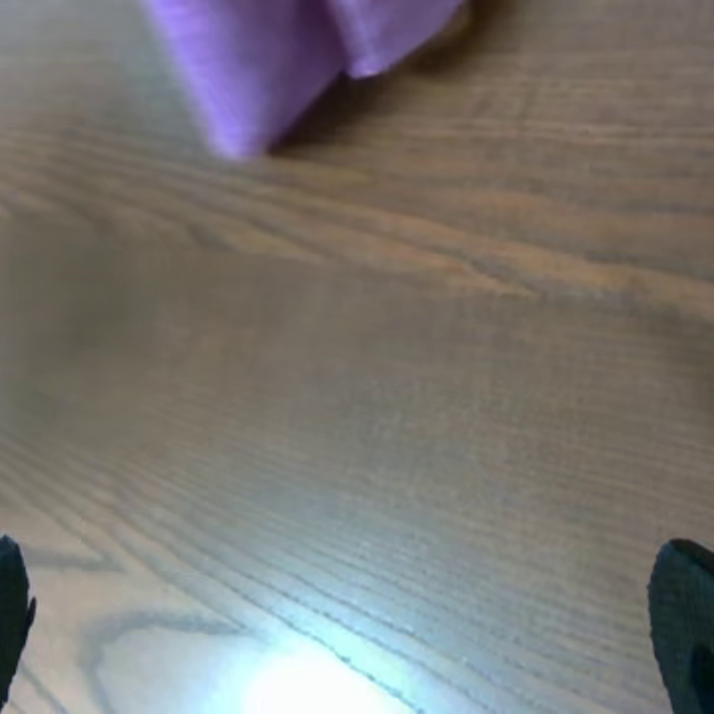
Tell me if the purple cloth at pixel [262, 50] is further right than the fingers.
=> No.
Do the fingers need to come up or go down in the wrist cam's view to aim at the purple cloth at pixel [262, 50]?
=> Up.
Forward distance along the gripper's axis, fingertips to the purple cloth at pixel [262, 50]? (Unit: inches)
=> About 11 inches.
